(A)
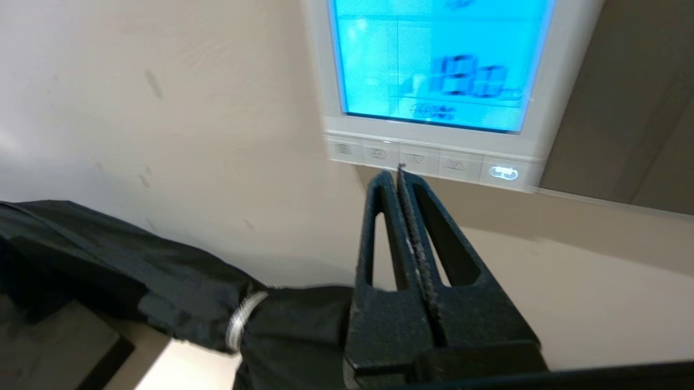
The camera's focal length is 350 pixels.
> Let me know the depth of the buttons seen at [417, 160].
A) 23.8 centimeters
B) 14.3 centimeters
B) 14.3 centimeters
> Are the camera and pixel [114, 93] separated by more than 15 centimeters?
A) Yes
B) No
A) Yes
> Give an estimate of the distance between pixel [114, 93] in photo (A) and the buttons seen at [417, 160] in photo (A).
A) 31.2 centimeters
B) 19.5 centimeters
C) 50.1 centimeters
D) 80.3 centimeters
B) 19.5 centimeters
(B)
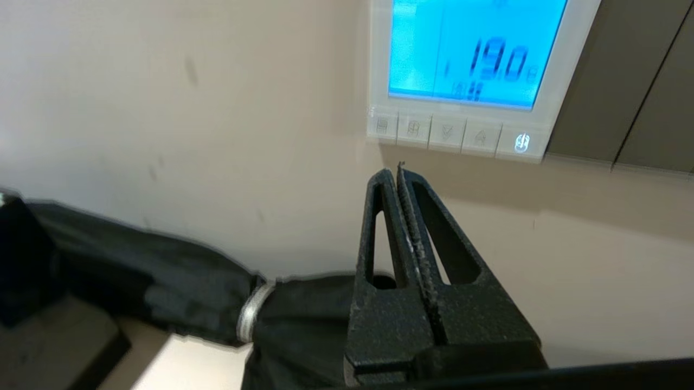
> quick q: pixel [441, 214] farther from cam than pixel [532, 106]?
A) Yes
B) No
B) No
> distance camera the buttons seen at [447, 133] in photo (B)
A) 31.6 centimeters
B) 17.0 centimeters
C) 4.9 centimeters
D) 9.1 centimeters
B) 17.0 centimeters
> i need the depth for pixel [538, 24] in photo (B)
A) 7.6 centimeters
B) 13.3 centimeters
B) 13.3 centimeters
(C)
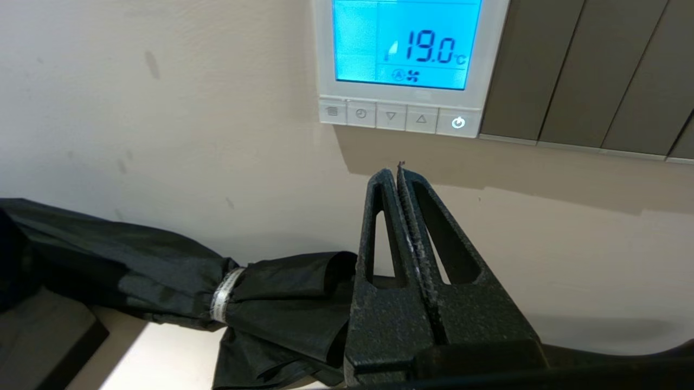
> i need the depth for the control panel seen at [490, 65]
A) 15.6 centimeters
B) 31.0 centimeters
A) 15.6 centimeters
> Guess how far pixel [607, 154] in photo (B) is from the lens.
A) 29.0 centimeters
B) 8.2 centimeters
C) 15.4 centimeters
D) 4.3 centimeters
C) 15.4 centimeters
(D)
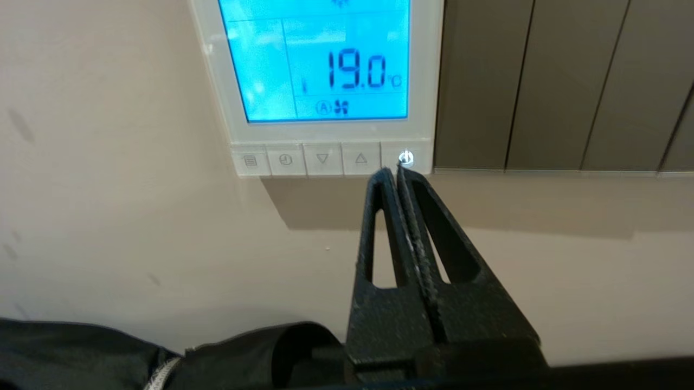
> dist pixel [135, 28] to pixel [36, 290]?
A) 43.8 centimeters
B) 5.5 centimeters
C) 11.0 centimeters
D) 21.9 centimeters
D) 21.9 centimeters
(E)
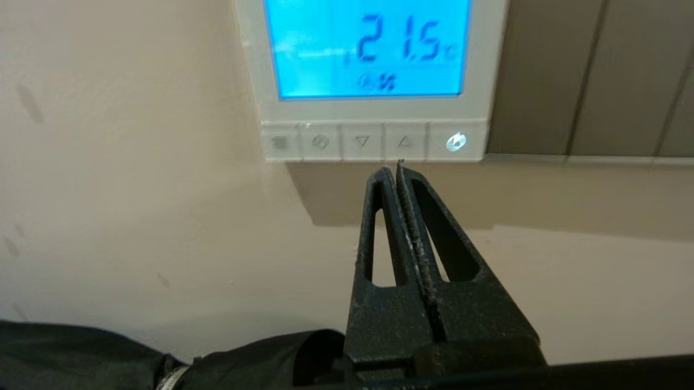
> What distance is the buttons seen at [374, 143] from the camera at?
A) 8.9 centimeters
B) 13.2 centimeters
B) 13.2 centimeters
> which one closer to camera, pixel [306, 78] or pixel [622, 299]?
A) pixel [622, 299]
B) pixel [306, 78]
B) pixel [306, 78]
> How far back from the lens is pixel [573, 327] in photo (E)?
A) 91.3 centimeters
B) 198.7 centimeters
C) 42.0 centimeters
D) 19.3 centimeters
D) 19.3 centimeters
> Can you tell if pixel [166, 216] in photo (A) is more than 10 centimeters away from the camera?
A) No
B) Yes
B) Yes
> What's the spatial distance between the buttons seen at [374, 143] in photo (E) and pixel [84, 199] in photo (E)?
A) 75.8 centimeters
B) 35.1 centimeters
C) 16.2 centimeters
C) 16.2 centimeters
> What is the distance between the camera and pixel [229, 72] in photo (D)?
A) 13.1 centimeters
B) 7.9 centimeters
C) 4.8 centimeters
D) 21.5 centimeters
A) 13.1 centimeters
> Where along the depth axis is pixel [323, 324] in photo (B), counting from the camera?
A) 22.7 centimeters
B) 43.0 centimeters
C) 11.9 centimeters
A) 22.7 centimeters
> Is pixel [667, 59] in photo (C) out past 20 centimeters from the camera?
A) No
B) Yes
A) No
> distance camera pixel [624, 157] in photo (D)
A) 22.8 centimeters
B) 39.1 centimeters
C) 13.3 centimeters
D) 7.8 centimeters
C) 13.3 centimeters
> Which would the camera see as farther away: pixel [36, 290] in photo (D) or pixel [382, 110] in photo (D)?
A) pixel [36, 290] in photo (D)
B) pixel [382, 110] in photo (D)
A) pixel [36, 290] in photo (D)
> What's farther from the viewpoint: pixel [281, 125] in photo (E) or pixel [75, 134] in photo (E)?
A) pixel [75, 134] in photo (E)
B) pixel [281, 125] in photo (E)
A) pixel [75, 134] in photo (E)
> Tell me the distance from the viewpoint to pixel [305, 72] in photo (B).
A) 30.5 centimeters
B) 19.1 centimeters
B) 19.1 centimeters
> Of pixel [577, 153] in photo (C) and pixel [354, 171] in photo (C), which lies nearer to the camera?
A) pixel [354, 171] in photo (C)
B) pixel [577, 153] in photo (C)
B) pixel [577, 153] in photo (C)
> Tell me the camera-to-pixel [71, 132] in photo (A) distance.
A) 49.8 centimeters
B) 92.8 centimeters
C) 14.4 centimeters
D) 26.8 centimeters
D) 26.8 centimeters
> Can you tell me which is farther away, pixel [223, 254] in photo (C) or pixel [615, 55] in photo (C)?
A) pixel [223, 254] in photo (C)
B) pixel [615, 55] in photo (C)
A) pixel [223, 254] in photo (C)
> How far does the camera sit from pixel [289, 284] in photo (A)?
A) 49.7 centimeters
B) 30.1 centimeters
B) 30.1 centimeters
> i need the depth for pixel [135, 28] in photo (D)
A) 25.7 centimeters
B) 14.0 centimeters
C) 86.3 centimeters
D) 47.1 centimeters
B) 14.0 centimeters
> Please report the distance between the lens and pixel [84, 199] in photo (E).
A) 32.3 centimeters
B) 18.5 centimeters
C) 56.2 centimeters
B) 18.5 centimeters
